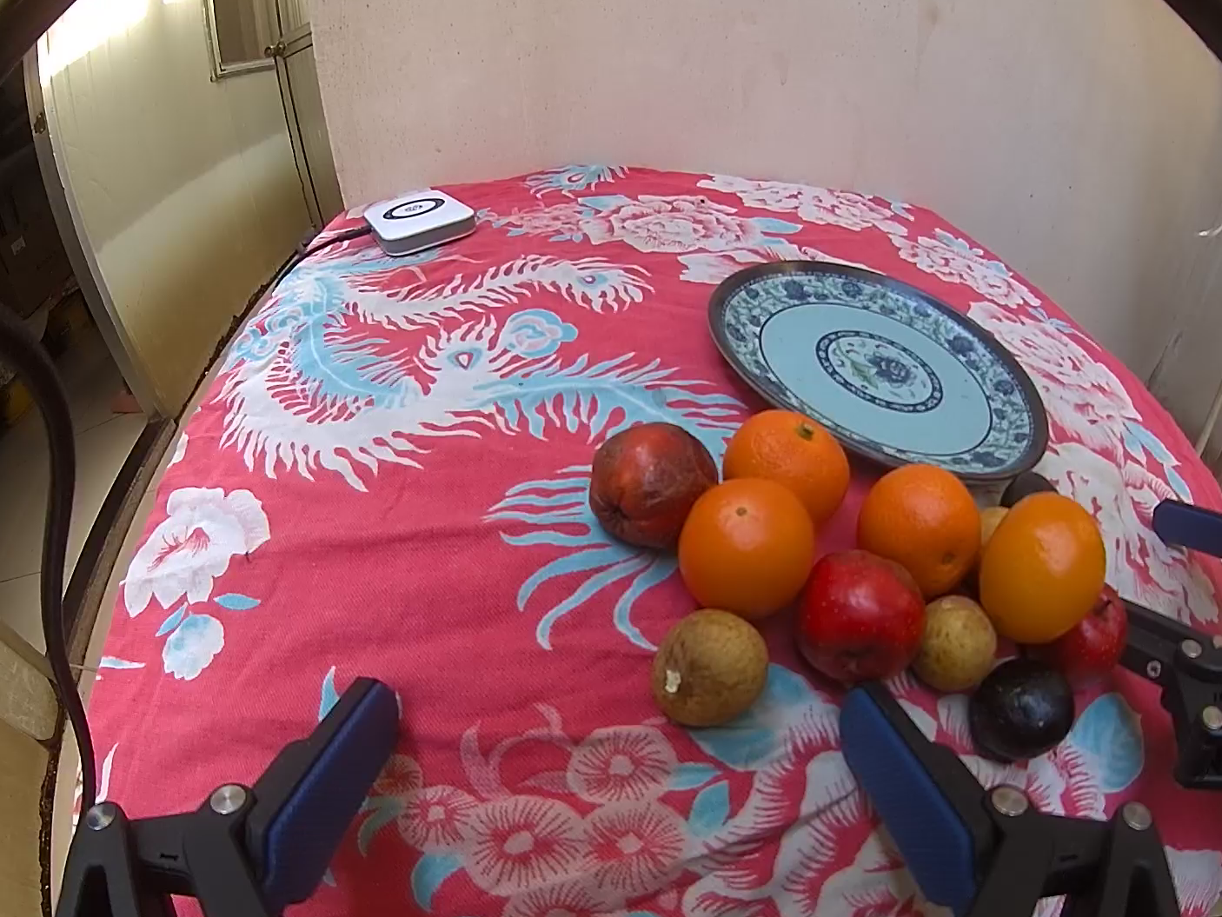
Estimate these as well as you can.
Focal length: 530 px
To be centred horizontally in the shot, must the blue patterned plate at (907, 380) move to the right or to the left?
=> Left.
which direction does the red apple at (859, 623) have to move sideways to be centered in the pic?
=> Left.
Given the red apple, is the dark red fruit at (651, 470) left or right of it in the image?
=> Left.
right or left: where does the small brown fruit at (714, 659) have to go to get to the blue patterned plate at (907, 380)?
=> Right.
